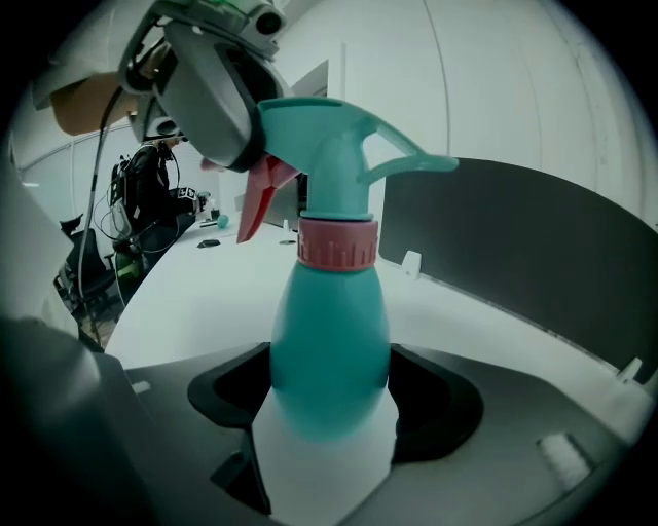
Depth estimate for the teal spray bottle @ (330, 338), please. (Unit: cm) 6.8 cm
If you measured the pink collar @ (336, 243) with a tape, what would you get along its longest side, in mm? 39 mm
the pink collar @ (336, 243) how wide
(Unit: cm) 2.3 cm
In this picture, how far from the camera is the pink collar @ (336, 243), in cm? 6.7 cm
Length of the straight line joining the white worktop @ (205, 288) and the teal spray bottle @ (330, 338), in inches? 12.9 in
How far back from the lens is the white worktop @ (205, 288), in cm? 26.7 cm
